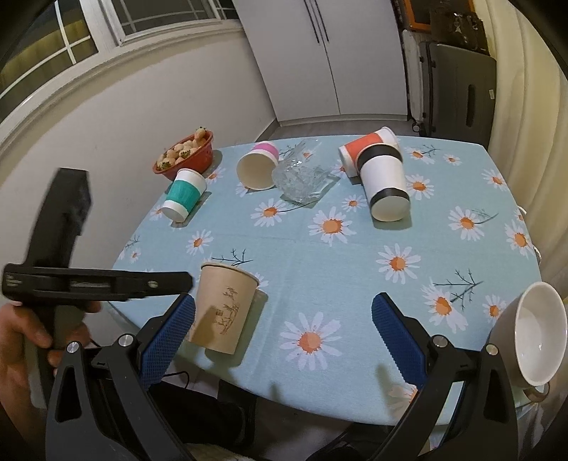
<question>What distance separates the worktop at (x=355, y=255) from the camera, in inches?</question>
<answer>10.0 in</answer>
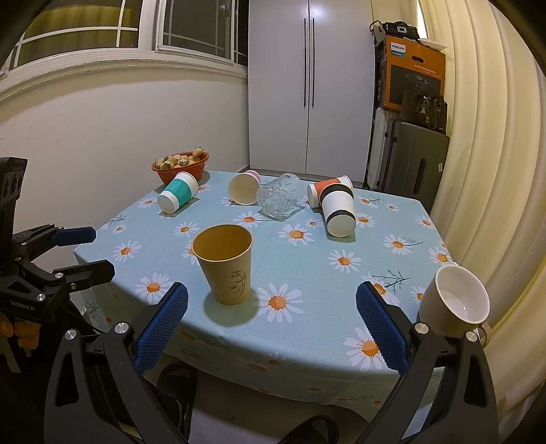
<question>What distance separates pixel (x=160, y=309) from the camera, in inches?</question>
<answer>3.2 in</answer>
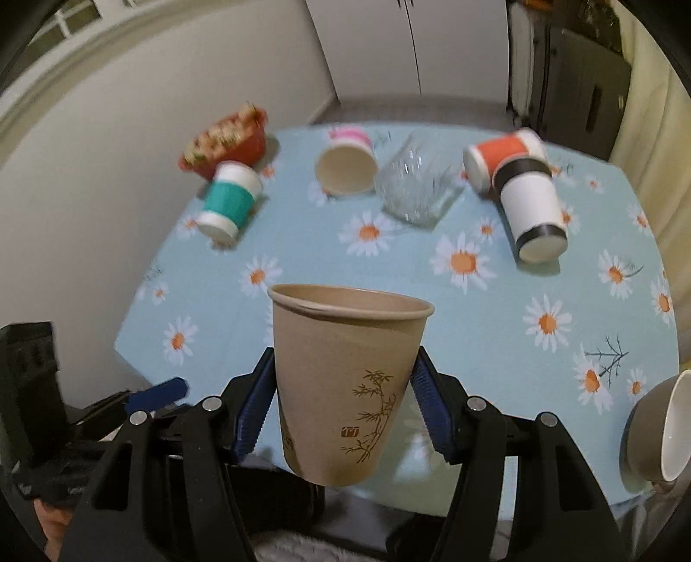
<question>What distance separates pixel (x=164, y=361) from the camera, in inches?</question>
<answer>10.6 in</answer>
